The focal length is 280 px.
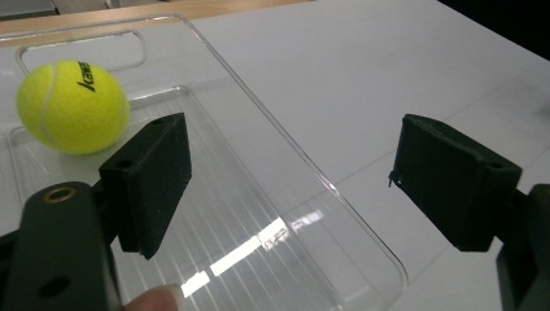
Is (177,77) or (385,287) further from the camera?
(177,77)

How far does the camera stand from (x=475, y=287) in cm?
20.7

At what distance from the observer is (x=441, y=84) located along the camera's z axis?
15.02 inches

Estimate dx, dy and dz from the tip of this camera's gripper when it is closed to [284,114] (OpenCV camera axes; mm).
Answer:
(5, -37, 181)

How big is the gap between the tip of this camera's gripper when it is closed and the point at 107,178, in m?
0.061

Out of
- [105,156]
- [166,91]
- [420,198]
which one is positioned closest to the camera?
[420,198]

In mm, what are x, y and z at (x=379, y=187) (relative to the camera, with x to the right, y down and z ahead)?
(93, 28, 251)

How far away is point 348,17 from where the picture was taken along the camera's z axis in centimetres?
46.8

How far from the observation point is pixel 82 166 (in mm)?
218

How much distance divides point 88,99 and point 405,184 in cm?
19.2

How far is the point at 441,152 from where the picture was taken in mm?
85

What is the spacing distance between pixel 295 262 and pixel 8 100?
0.265 meters

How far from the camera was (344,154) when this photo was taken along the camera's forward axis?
26.8 cm

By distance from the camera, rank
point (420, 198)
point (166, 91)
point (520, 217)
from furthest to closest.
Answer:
point (166, 91)
point (420, 198)
point (520, 217)

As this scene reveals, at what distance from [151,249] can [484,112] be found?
1.382ft

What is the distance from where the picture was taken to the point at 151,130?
0.294 feet

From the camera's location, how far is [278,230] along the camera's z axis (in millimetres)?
207

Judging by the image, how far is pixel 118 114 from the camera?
0.656ft

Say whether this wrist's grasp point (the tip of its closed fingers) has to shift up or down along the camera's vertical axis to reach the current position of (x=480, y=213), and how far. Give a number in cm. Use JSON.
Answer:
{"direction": "down", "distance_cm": 2.0}

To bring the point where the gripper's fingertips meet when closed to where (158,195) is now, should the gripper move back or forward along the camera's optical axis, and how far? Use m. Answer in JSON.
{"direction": "back", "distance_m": 0.026}

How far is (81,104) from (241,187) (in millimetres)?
123

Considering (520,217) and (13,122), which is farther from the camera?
(13,122)

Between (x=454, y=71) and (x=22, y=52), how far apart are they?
1.615 ft

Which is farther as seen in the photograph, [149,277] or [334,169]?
[334,169]

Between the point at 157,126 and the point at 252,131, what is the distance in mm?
174

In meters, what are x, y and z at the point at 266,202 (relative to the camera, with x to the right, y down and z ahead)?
(-0.007, 0.037, 0.220)

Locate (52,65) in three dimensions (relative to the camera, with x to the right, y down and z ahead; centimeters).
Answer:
(-14.4, -5.8, 18.0)
